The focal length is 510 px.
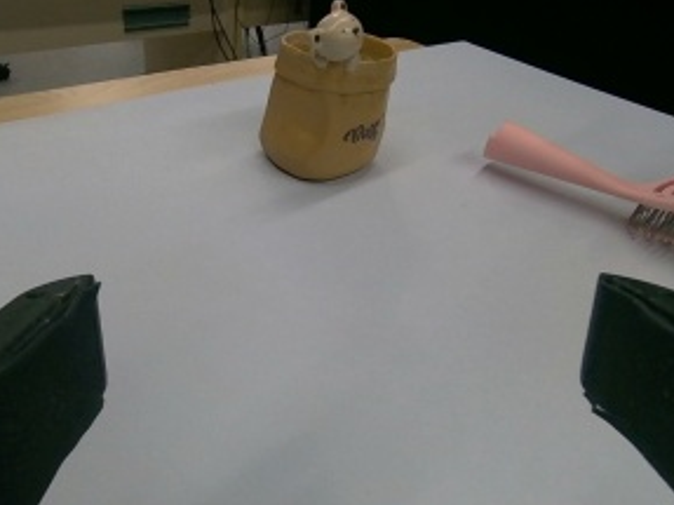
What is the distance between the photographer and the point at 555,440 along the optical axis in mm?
208

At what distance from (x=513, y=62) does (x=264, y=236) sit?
508 millimetres

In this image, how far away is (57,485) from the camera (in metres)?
0.155

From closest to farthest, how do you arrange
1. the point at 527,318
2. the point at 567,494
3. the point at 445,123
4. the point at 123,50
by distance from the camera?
the point at 567,494 < the point at 527,318 < the point at 445,123 < the point at 123,50

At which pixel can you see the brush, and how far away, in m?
(658, 198), 0.339 m

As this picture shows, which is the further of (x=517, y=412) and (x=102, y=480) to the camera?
(x=517, y=412)

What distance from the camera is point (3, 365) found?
60 millimetres

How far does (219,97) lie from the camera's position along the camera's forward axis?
0.426m

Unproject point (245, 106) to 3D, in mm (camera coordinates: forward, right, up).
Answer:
(420, -77, 121)

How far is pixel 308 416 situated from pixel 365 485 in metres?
0.033

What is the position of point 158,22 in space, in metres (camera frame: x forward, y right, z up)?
(1.453, -0.522, 0.673)

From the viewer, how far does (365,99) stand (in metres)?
0.316

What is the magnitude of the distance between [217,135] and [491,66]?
393 millimetres

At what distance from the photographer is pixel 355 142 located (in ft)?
1.085

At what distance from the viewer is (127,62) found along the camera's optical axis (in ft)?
6.751

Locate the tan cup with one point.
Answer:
(325, 97)

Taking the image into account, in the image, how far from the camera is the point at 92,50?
2072 mm

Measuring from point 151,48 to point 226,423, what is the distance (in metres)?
2.071

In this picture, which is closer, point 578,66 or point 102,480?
point 102,480
